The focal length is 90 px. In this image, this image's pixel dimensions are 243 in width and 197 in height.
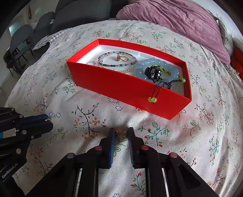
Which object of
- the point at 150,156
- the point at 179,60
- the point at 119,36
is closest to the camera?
the point at 150,156

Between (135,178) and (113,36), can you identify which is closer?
(135,178)

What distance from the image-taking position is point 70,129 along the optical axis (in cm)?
12.0

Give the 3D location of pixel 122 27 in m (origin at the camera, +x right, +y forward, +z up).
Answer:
(0.003, 0.268, 0.309)

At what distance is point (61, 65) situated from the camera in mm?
191

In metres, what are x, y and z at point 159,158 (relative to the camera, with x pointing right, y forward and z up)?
(0.029, 0.062, -0.041)

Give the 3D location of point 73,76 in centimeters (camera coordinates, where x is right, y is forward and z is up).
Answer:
(-8.4, 13.9, 5.3)

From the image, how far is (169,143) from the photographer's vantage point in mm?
108

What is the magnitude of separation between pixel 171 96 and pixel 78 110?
5.13 inches

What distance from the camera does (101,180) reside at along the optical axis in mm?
88

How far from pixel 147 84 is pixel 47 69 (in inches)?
11.08

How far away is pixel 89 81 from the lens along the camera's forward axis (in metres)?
0.13

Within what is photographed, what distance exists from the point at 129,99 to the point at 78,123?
8.1 centimetres

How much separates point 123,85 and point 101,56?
0.08m

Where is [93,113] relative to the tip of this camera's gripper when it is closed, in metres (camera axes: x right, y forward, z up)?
(-0.042, 0.003, 0.027)

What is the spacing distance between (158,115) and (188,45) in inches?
12.81

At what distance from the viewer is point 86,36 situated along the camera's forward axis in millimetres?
295

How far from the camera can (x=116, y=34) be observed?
0.854 feet

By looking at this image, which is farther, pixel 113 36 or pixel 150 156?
pixel 113 36

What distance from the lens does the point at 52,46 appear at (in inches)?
14.69

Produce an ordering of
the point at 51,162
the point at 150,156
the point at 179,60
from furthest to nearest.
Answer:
the point at 179,60
the point at 51,162
the point at 150,156

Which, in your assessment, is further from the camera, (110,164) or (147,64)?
(147,64)

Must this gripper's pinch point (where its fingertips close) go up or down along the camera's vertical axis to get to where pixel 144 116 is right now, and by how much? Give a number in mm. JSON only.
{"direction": "up", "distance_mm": 22}

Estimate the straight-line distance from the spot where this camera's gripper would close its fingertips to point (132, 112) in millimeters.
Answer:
32

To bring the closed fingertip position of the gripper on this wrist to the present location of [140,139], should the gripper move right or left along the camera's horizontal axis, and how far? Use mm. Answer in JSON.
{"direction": "right", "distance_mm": 18}

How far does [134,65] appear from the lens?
13.1cm

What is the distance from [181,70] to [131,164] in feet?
0.54
